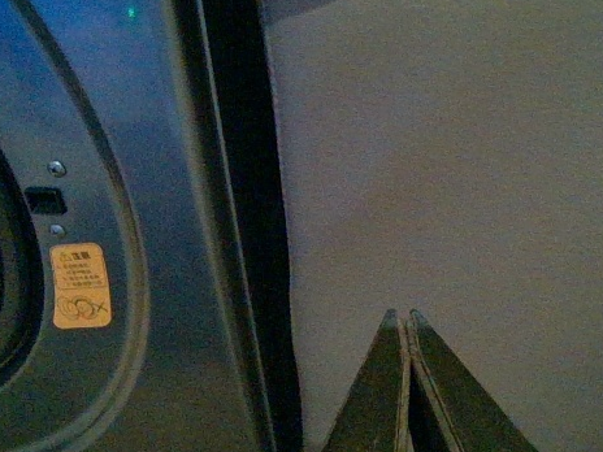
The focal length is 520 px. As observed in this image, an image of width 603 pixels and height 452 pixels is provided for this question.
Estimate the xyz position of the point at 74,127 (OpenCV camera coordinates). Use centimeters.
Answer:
(-10.5, -4.6, 24.8)

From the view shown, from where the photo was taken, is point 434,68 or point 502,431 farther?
point 434,68

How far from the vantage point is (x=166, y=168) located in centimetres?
25.3

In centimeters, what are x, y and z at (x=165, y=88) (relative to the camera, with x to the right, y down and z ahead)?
(-5.9, -6.0, 23.0)

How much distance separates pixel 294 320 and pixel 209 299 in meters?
0.061

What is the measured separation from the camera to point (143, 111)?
0.237 metres

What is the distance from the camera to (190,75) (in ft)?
0.759

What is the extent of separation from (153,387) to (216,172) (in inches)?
6.43

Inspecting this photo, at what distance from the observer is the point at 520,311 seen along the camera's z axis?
0.980ft

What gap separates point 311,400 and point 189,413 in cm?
8.4

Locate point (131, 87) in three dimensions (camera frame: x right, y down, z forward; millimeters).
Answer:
(-74, -61, 231)

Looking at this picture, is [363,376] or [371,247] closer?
[363,376]

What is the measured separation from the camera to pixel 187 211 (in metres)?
0.267

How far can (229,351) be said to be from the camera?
0.323 metres

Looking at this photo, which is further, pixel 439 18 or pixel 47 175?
pixel 47 175

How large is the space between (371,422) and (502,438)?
0.017m

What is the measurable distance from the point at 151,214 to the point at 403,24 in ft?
0.506

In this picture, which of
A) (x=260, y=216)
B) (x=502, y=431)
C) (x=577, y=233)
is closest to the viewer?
(x=502, y=431)

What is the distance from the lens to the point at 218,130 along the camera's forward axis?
0.259 m

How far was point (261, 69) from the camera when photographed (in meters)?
0.247

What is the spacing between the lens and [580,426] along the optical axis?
1.143 ft

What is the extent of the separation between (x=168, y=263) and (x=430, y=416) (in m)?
0.231

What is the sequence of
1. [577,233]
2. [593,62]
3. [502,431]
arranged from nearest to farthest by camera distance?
[502,431], [593,62], [577,233]
